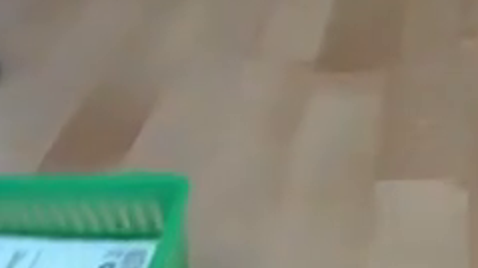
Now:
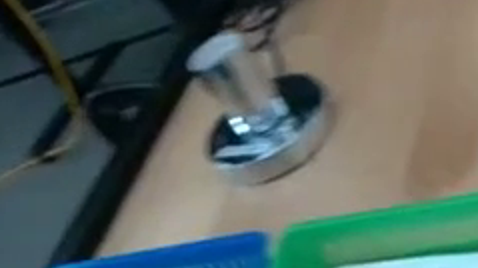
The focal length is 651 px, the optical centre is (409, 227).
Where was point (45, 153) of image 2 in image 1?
out of view
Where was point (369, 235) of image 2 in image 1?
out of view
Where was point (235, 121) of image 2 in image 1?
out of view
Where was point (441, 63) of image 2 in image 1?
[130, 50]
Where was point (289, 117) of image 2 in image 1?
out of view
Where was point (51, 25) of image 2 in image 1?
out of view
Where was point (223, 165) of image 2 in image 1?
out of view
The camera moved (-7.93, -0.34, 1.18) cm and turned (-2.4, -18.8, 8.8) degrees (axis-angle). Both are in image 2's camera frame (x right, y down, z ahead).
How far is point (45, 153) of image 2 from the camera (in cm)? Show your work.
Same point in image 1: out of view, so can't triangulate
Depth by eye ≈ 288.4 cm
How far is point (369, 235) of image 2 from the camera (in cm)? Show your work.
Same point in image 1: out of view, so can't triangulate
Depth by eye ≈ 30.6 cm
